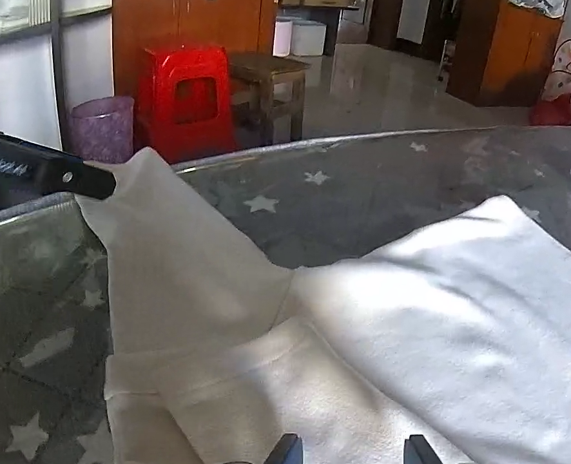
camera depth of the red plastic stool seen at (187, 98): 1.78 metres
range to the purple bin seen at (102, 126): 1.58 metres
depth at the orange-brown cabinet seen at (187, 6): 1.87 metres
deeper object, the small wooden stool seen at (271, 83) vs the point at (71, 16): the small wooden stool seen at (271, 83)
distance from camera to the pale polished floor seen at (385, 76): 3.63 metres
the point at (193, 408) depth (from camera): 0.18 metres
